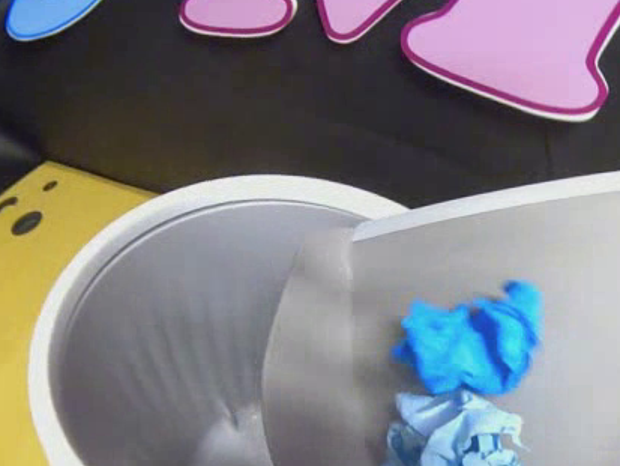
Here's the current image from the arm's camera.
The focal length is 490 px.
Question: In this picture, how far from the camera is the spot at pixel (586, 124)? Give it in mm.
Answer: Roughly 271 millimeters

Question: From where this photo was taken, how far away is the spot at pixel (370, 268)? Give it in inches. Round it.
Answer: Roughly 7 inches

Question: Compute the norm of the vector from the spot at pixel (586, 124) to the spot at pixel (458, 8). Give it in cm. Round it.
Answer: Roughly 12 centimeters

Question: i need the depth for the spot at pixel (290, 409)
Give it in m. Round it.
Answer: Roughly 0.15 meters

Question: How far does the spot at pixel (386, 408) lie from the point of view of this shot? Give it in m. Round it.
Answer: Roughly 0.16 meters

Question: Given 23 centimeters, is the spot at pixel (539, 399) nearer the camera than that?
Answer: Yes

